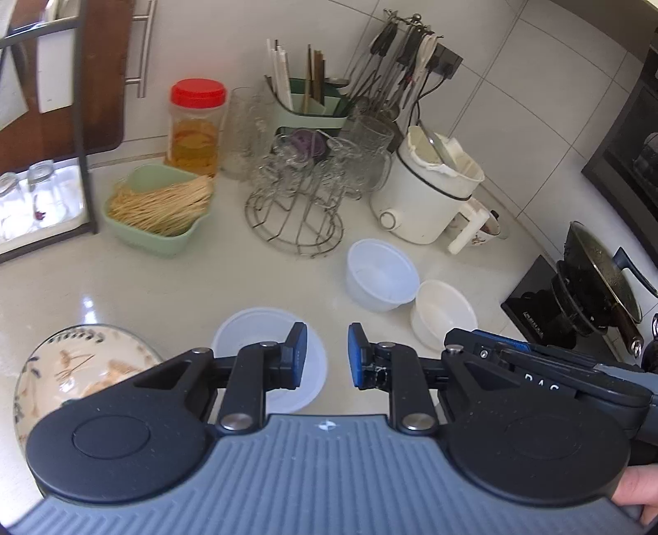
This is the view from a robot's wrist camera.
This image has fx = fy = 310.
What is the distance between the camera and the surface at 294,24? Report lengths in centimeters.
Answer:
about 44.3 centimeters
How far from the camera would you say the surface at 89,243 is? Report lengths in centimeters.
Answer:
about 33.4 centimeters
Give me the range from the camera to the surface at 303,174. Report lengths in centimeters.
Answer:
about 47.6 centimeters
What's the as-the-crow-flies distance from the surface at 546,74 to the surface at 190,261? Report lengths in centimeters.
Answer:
about 116.8 centimeters
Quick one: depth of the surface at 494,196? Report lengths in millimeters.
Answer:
about 1024 millimeters
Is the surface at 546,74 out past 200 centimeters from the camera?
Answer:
no
